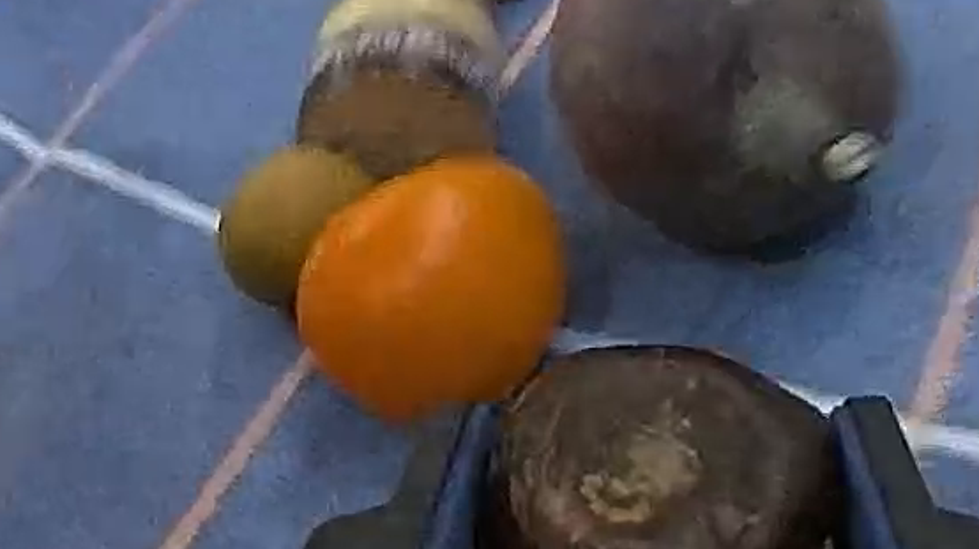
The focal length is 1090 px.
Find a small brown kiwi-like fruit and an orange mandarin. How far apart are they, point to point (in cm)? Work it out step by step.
Small brown kiwi-like fruit: at (283, 225), depth ≈ 15.3 cm
Orange mandarin: at (437, 283), depth ≈ 13.4 cm
Gap in the image plane ≈ 2.8 cm
Depth gap = 15.3 - 13.4 = 1.9 cm
Total distance = √(gap in the image plane² + depth gap²) = √(2.8² + 1.9²) = 3.4 cm
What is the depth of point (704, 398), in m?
0.112
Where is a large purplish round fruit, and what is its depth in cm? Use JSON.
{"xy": [723, 96], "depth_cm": 13.4}
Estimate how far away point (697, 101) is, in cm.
13.5
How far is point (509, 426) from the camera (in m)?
0.111
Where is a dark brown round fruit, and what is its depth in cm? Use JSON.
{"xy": [661, 530], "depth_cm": 10.0}
